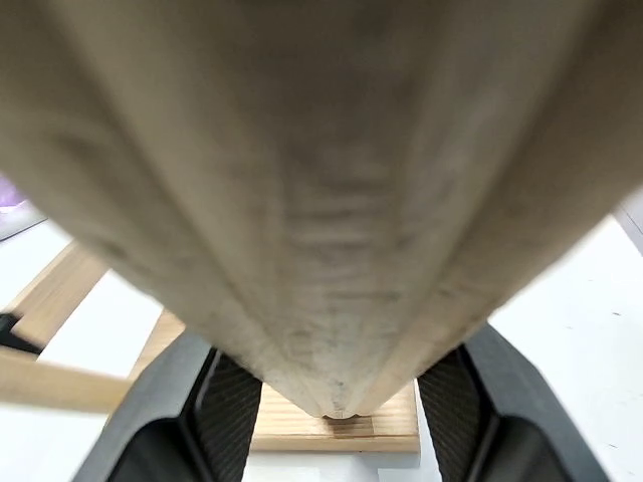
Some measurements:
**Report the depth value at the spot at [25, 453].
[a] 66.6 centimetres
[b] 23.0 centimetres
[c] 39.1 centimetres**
b

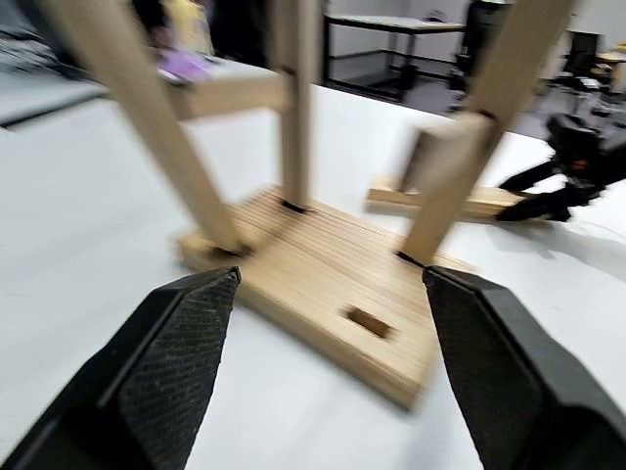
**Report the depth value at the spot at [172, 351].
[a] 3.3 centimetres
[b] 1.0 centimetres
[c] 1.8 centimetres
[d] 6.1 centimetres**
d

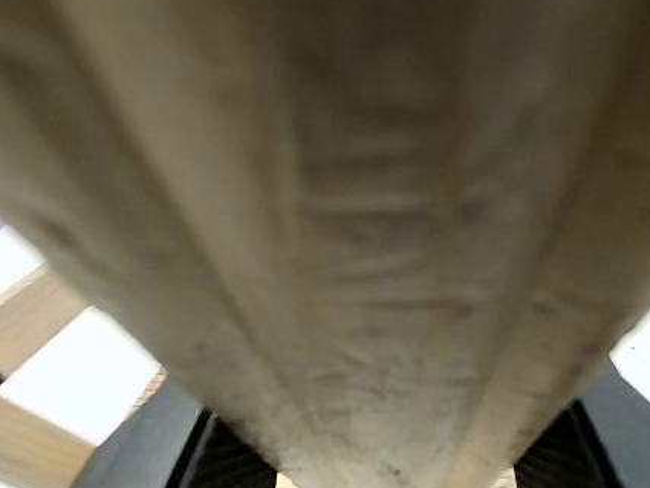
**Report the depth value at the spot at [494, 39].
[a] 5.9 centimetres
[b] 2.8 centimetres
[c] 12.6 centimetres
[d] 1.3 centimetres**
b

